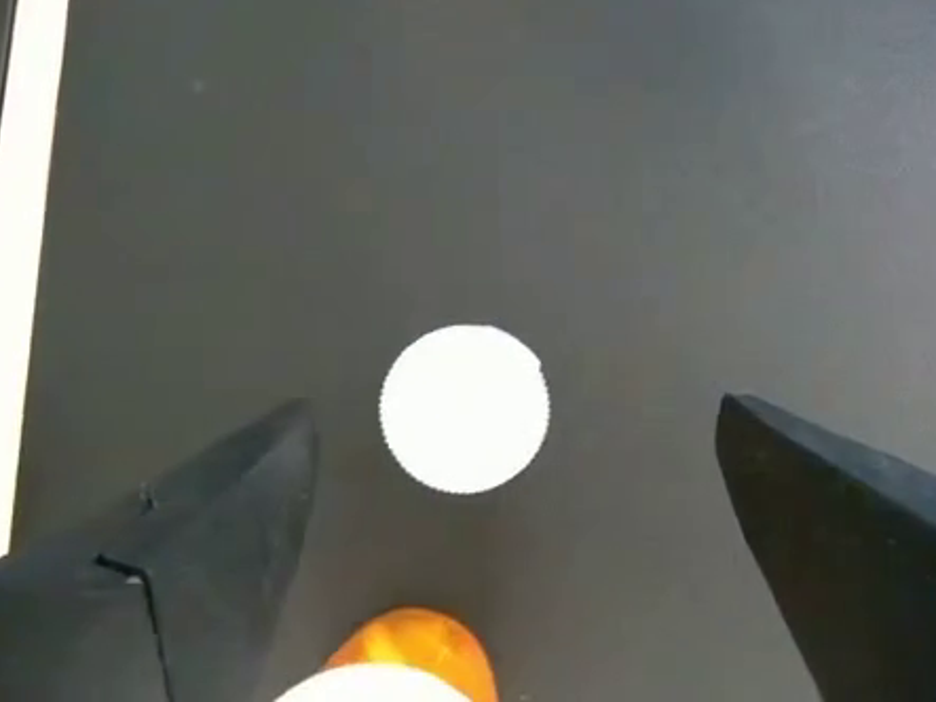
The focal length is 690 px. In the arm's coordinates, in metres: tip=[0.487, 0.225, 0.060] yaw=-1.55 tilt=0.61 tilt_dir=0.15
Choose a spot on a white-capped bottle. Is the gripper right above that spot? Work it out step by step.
White-capped bottle: at (463, 407)
Going straight down, the gripper lands at: (535, 431)
Gap right in the image: about -0.011 m
Gap up in the image: about 0.003 m
Image right, in the arm's axes = (cos(yaw), sin(yaw)) = (cos(-1.55), sin(-1.55)) = (0.021, -1.000)
Image up, in the arm's axes = (-sin(yaw), cos(yaw)) = (1.000, 0.021)
Move = gap right * image right + gap up * image up = -0.011 * (0.021, -1.000) + 0.003 * (1.000, 0.021) = (0.003, 0.011) m
Goal = tip + move = (0.487, 0.225) + (0.003, 0.011) = (0.490, 0.236) m
Distance to move = sqrt(0.003^2 + 0.011^2) = 0.011 m
Lined up (within 0.02 m)? 0.011 < 0.02, so yes
